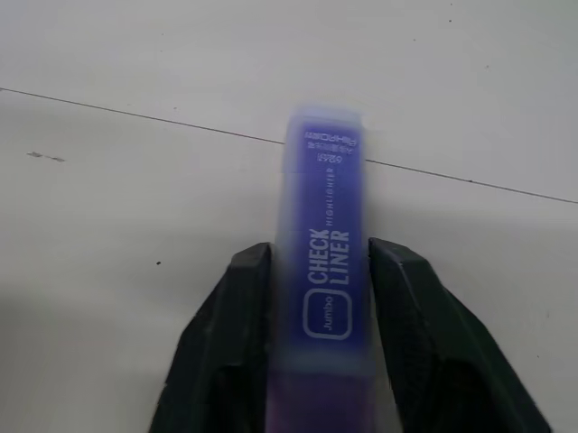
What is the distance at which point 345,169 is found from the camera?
0.107m

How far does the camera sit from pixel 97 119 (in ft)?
0.438

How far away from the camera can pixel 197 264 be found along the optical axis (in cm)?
11.1

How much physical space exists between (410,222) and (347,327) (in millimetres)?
55

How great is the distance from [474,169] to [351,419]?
10.4cm

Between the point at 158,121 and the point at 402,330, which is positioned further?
the point at 158,121

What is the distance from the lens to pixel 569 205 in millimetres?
134

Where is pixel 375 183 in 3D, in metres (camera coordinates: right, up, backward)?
(0.033, 0.012, -0.130)

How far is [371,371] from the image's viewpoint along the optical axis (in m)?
0.082

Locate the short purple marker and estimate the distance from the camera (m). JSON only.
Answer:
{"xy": [323, 225], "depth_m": 0.097}

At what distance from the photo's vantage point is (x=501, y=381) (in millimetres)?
59

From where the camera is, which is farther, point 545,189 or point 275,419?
point 545,189

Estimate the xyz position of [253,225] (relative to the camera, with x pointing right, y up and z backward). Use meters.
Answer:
(-0.010, -0.003, -0.120)

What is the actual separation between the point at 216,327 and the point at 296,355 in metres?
0.025

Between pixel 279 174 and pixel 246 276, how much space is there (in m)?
0.059

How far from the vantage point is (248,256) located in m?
0.086

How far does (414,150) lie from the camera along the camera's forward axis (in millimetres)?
137
